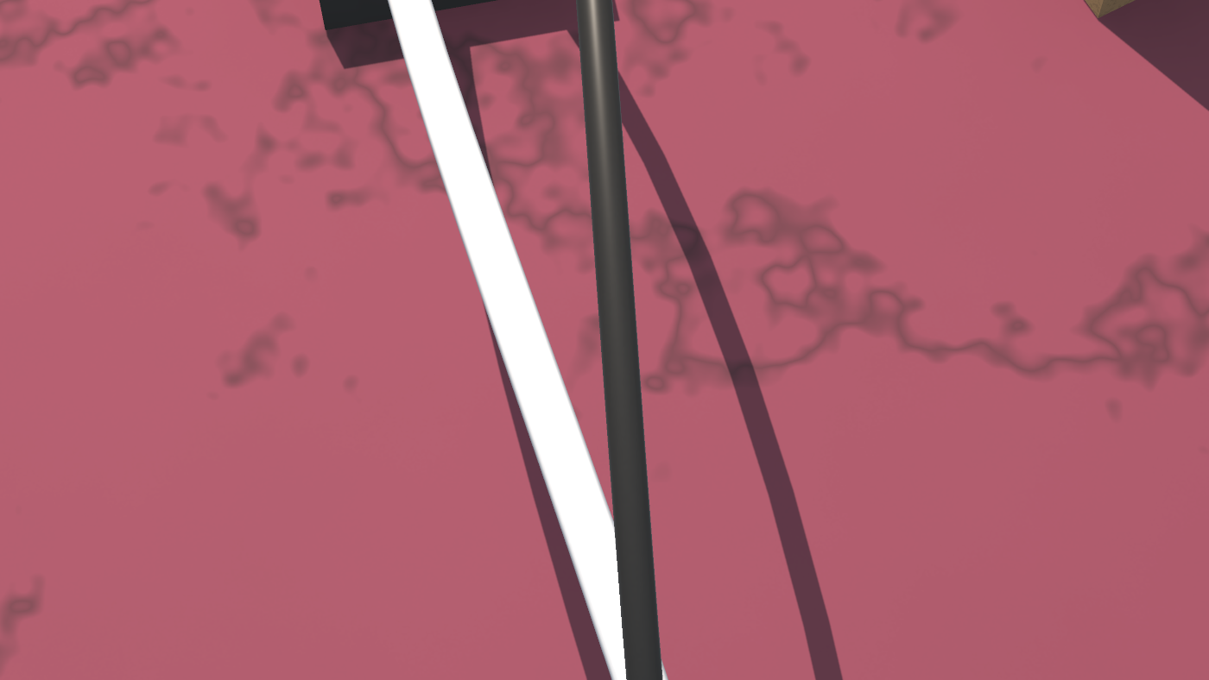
The depth at the surface at <503, 416> is 615 mm.
Measured from the camera, the surface at <1080, 446> is 610 mm away.
Looking through the camera, the surface at <215, 336> is about 624 mm away.
Seen from the camera, the surface at <195, 455> lies at a depth of 611 mm.
Straight-line distance, the surface at <365, 15> to the surface at <23, 131>: 88 mm.
